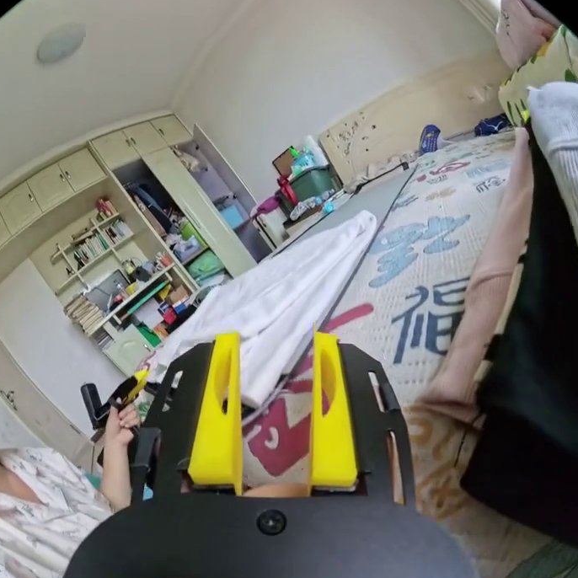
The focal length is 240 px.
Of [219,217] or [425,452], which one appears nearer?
[425,452]

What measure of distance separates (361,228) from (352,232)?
0.022m

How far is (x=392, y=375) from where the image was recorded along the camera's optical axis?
0.183m

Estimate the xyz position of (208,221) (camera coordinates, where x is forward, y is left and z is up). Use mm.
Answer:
(3566, 1233, 1096)

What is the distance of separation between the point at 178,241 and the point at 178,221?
1.297 ft

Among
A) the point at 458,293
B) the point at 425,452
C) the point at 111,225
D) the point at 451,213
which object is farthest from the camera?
the point at 111,225

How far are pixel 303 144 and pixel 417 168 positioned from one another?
2051 millimetres

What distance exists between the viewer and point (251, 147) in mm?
3348

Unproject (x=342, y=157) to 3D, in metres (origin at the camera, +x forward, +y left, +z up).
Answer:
(2.699, -0.653, 1.614)

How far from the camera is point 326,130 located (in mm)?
2664

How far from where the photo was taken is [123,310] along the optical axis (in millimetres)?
2647

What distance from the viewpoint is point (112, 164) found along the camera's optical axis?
266.6 centimetres

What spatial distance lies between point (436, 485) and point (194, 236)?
12.399 feet

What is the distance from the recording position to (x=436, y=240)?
1.085 feet

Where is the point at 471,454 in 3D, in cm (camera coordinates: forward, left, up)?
(9.5, -11.4, -9.2)

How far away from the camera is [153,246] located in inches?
123.89

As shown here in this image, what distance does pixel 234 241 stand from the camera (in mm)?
3828

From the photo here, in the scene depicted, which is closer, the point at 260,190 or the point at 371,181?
the point at 371,181

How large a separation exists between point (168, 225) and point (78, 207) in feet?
4.924

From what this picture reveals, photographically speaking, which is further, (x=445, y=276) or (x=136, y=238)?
(x=136, y=238)

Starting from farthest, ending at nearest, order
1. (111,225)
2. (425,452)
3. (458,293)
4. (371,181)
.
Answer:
(111,225)
(371,181)
(458,293)
(425,452)

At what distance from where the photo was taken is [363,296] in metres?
0.322

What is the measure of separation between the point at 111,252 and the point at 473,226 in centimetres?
406.2
